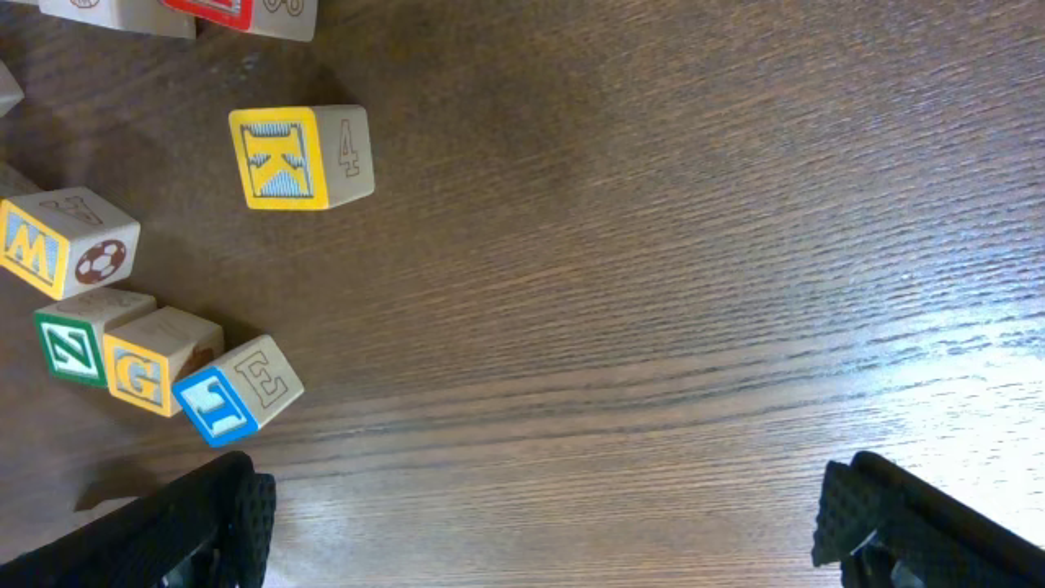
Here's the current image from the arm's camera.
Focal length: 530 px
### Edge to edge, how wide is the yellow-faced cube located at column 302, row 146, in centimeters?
4.1cm

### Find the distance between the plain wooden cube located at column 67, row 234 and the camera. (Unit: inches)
7.6in

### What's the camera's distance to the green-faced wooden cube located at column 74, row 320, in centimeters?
20.7cm

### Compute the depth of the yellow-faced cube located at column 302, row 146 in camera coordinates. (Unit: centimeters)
15.5cm

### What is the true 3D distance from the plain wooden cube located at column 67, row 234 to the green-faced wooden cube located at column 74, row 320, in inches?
1.4in

